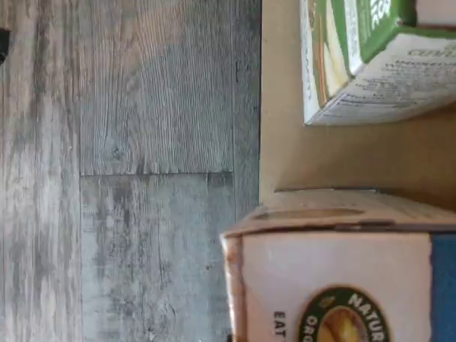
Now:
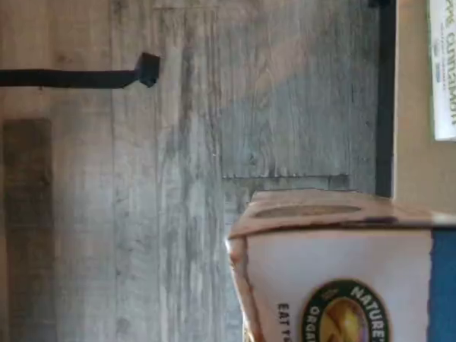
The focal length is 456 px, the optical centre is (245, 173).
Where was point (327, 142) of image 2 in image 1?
[207, 131]
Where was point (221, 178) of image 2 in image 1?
[79, 175]
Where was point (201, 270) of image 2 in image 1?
[54, 288]
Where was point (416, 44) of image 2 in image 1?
[283, 0]
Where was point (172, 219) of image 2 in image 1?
[20, 225]
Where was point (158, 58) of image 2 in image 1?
[8, 32]
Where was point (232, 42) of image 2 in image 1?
[94, 11]
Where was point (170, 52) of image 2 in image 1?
[22, 23]
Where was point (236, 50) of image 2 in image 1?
[99, 20]
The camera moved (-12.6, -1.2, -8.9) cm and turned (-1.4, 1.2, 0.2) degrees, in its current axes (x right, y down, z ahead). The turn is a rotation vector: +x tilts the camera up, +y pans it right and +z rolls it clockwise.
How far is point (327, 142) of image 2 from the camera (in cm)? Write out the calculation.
Same point in image 1: (207, 131)
Lens distortion: small
With the camera's turn undone = (207, 131) rotated by (1.4, -1.2, -0.2) degrees = (197, 120)
Disparity in x = 197 - 327 = -130 px
Pixels from centre = 197 - 245 = -48 px
Depth = (focal length * move right - pixels from centre * move ahead) / disparity = (456 * (-12.6) - (-48) * (-8.9)) / (-130) = (-5745.6 - 427.2) / (-130) = -6172.8 / (-130) = 47.5 cm
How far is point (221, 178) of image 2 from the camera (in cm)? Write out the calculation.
Same point in image 1: (79, 175)
Lens distortion: small
With the camera's turn undone = (79, 175) rotated by (1.4, -1.2, -0.2) degrees = (68, 164)
Disparity in x = 68 - 221 = -153 px
Pixels from centre = 68 - 245 = -177 px
Depth = (focal length * move right - pixels from centre * move ahead) / disparity = (456 * (-12.6) - (-177) * (-8.9)) / (-153) = (-5745.6 - 1575.3) / (-153) = -7320.9 / (-153) = 47.8 cm
